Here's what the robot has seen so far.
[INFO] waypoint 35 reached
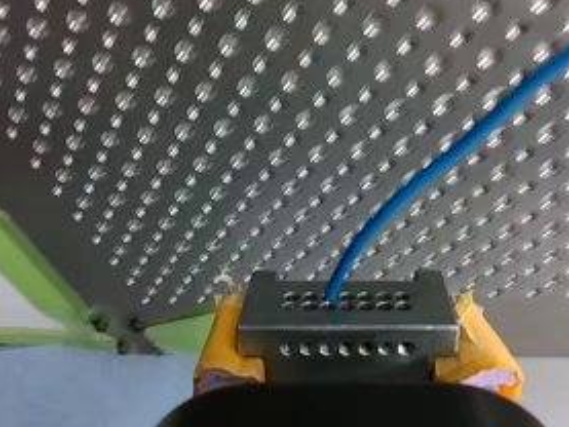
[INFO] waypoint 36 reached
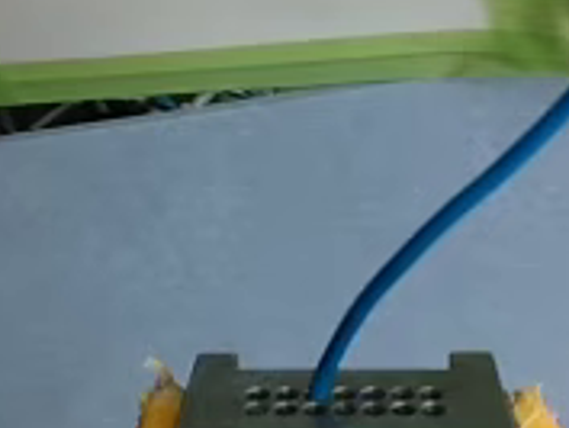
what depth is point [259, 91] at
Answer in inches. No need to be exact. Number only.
18
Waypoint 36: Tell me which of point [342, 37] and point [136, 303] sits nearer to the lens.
point [342, 37]
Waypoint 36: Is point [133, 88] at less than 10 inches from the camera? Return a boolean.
false
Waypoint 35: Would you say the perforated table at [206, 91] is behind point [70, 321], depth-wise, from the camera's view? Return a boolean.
false
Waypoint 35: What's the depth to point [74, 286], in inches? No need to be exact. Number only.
17
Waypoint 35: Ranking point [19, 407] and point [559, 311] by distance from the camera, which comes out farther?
point [19, 407]
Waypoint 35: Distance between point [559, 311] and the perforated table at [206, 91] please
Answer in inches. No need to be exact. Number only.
9
